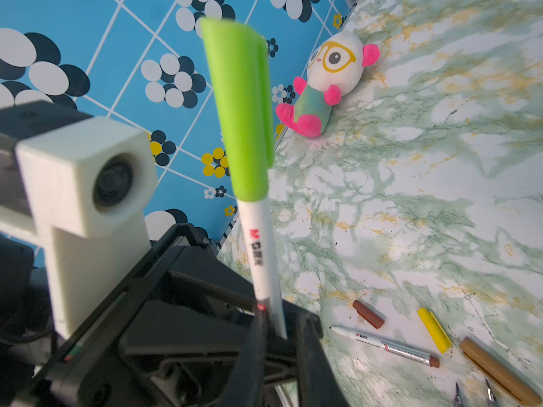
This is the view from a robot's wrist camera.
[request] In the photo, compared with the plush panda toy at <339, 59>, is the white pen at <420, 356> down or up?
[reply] down
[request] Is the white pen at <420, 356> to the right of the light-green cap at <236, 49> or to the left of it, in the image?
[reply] right
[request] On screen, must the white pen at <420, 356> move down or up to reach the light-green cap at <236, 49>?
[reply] up
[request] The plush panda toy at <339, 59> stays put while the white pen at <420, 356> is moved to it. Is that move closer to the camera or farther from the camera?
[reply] farther
